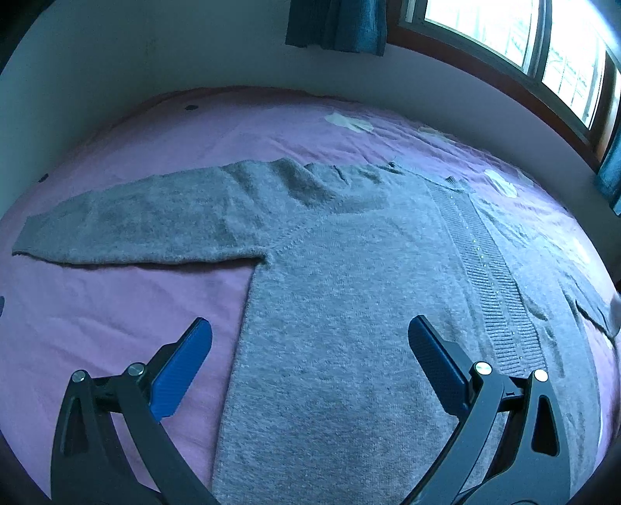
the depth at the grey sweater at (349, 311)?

The depth is 6.4 in.

